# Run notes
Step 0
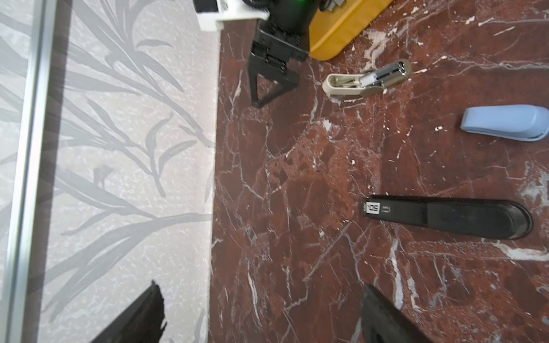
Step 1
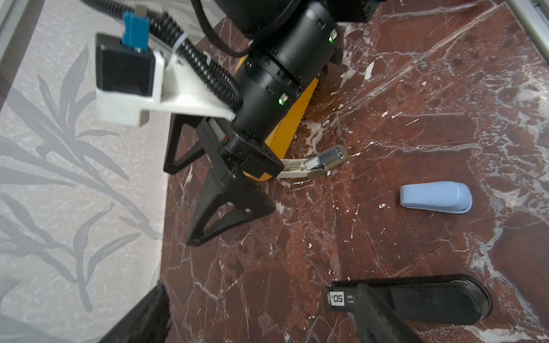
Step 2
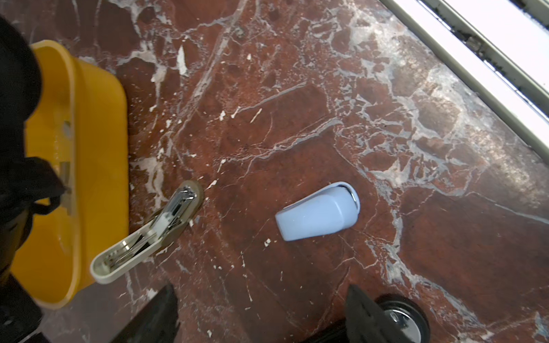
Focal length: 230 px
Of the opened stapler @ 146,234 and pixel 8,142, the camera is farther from the opened stapler @ 146,234.
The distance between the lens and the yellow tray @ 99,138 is 22.2 cm.
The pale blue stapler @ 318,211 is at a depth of 15.5 cm.
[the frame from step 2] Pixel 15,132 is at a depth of 10.8 cm.
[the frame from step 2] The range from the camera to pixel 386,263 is 17.8 cm.
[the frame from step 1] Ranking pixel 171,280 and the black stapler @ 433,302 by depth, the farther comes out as pixel 171,280.
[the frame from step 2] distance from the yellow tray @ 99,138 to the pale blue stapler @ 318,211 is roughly 22.2 cm
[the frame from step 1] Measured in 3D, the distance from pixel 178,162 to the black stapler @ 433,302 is 27.6 cm.
